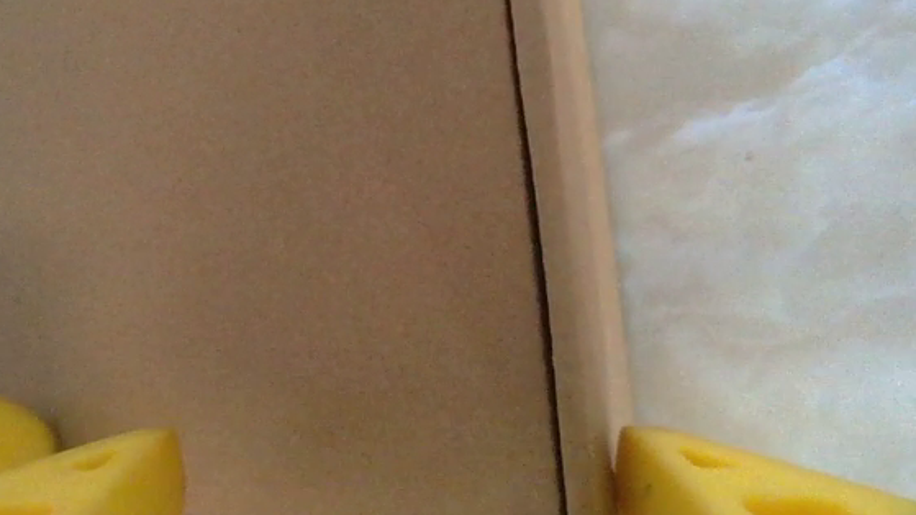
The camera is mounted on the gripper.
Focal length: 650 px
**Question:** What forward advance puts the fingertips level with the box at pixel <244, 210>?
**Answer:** Still 3.2 centimetres.

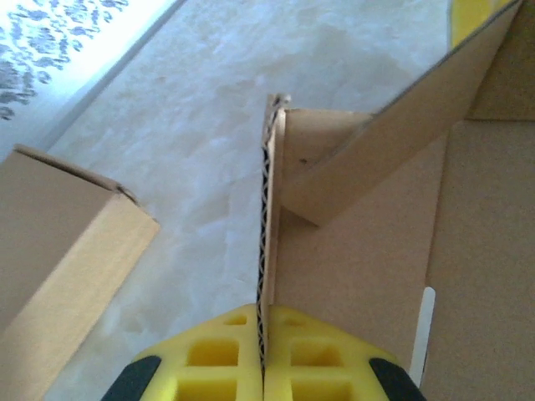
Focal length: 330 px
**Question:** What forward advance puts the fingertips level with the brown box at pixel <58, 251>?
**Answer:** Still 9.6 centimetres.

